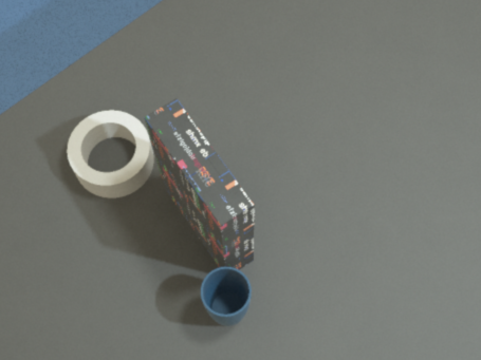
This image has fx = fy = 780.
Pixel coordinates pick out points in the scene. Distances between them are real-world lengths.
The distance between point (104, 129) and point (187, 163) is 0.271 meters.
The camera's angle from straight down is 22 deg.
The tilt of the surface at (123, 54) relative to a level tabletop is 0 deg.
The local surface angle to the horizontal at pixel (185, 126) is 0 deg.
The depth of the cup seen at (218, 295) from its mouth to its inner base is 0.091 meters.
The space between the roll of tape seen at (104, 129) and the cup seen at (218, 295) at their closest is 0.184 meters.
